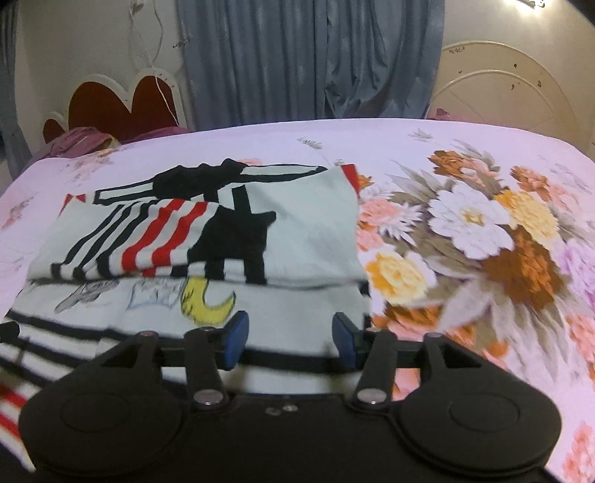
farther from viewpoint the spot at (285, 177) vs the folded sleeves near (167, 237) ... spot at (285, 177)
the folded sleeves near (167, 237)–the spot at (117, 57) distance (m) ... 1.909
depth to the spot at (334, 375) (m) ... 0.176
distant one of the spot at (140, 375), the spot at (180, 178) ... spot at (180, 178)
the spot at (117, 57) z distance from camera (m) ... 1.220
